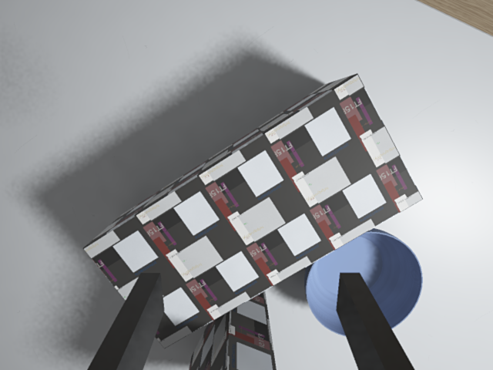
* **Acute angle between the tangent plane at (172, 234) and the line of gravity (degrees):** 90
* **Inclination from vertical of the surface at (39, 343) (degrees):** 90
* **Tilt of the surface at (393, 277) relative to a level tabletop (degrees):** 49
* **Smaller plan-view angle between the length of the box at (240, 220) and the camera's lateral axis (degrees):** 32
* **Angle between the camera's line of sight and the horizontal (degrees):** 77
